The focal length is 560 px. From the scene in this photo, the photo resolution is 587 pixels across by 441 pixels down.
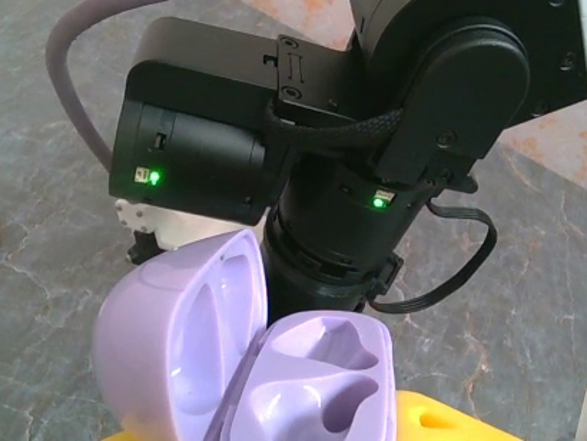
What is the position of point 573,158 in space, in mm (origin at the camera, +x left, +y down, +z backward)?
(-347, -77, -686)

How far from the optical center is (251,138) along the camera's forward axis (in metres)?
0.201

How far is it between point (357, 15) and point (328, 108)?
3.4 cm

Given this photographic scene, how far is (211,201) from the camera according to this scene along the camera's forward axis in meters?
0.210

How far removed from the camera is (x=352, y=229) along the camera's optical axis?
22.6cm

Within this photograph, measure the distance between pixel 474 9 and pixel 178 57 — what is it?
0.094 m

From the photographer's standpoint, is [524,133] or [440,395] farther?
[524,133]

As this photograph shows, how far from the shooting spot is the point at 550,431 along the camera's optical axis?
1.280 ft

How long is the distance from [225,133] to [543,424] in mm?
329

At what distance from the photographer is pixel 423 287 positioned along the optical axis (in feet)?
1.515

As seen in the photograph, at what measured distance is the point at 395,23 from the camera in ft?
0.531

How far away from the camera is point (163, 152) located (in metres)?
0.197

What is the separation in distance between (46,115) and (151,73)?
1.177ft

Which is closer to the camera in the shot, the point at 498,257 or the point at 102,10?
the point at 102,10

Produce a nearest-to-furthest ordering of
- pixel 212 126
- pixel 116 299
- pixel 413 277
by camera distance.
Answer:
pixel 116 299, pixel 212 126, pixel 413 277

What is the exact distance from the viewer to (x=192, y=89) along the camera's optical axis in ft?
0.622

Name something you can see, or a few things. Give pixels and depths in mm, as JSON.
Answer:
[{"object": "lilac plastic charging case", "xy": [309, 431], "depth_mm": 74}]

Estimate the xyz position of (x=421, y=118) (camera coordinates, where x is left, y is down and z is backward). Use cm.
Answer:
(-3.9, -3.1, -17.0)
